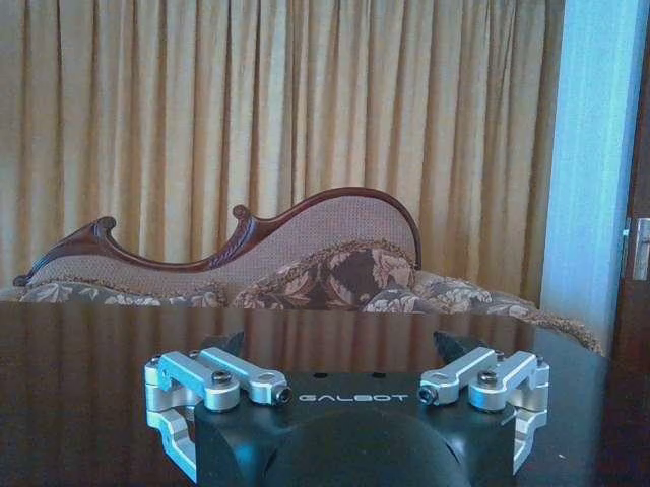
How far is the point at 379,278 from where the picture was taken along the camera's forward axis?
1.473 meters

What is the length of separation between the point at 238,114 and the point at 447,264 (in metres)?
1.486

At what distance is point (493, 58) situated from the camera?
92.05 inches

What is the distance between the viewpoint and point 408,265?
1.531m

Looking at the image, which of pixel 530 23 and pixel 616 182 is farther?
pixel 530 23

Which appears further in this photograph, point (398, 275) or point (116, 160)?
point (116, 160)

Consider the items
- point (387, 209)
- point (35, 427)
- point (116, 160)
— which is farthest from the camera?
point (116, 160)

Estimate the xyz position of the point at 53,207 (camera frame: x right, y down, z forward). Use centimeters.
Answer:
(-143.6, -20.9, 211.9)

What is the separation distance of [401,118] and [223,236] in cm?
123.2

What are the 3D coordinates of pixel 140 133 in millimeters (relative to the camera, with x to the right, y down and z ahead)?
(-967, -607, 2126)

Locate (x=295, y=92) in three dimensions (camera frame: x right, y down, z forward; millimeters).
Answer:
(-142, -854, 2207)

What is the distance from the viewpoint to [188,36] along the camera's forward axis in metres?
2.113

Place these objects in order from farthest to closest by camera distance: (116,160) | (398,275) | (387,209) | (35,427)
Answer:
1. (116,160)
2. (387,209)
3. (398,275)
4. (35,427)

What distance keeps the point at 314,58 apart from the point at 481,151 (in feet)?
3.625

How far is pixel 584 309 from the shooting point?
1732mm

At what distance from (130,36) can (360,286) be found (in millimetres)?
1818

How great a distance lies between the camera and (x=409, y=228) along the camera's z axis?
1.774 m

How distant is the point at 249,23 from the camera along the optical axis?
213.5 centimetres

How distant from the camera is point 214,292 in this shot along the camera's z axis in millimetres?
1557

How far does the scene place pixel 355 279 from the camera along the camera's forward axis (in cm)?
147.2

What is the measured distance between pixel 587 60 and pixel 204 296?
196.4 centimetres

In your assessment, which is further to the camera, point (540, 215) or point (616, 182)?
point (540, 215)

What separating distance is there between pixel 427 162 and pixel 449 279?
1.071 m
